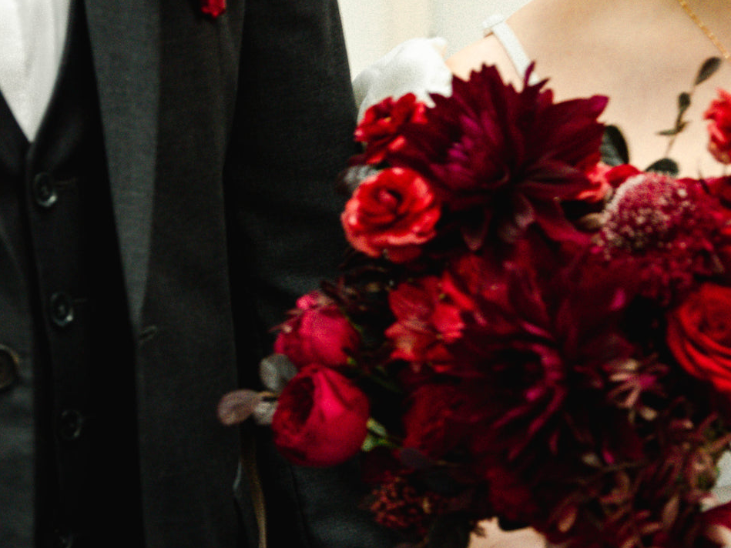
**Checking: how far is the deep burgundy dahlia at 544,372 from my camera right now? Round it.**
around 89 cm

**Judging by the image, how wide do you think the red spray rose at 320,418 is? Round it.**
around 5 cm

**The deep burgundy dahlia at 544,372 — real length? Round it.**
around 14 cm

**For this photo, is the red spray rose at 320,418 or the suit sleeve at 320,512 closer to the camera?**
the red spray rose

